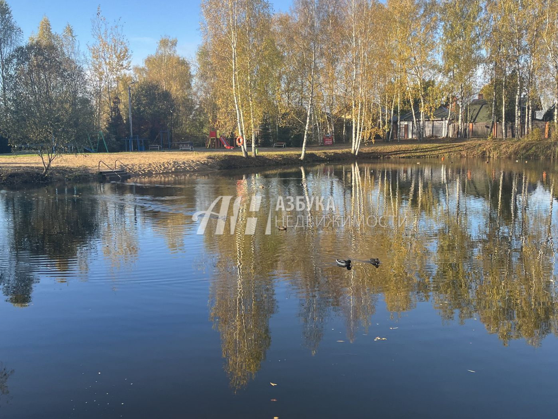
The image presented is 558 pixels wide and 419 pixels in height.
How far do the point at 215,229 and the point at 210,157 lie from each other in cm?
2162

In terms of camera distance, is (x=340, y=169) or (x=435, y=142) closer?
(x=340, y=169)

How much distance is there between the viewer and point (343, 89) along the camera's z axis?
39144mm

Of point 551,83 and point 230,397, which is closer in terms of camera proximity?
point 230,397

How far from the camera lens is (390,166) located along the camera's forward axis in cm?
3553

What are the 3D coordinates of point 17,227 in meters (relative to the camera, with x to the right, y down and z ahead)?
(-6.81, 0.48, 14.40)

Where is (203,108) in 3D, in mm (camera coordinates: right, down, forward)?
(-8027, -10731, 58240)

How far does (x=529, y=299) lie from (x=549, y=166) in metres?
29.6

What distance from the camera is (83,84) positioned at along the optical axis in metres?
43.7

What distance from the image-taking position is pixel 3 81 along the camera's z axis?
46120 mm

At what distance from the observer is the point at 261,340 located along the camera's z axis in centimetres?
627

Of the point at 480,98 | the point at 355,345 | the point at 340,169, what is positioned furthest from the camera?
the point at 480,98

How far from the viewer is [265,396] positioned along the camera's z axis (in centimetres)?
492

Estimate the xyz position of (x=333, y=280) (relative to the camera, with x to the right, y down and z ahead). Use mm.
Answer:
(891, 1152, 8724)

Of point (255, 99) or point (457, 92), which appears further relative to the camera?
point (457, 92)

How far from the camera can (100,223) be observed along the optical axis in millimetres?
14819

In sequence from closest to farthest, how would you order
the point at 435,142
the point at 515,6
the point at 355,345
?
the point at 355,345 < the point at 515,6 < the point at 435,142

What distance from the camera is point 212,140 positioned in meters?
54.4

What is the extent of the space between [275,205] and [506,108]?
43.9 metres

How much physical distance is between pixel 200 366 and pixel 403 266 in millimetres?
4960

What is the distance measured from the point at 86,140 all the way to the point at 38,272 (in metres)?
33.3

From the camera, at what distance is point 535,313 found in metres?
7.01

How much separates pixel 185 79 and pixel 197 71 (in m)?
1.74
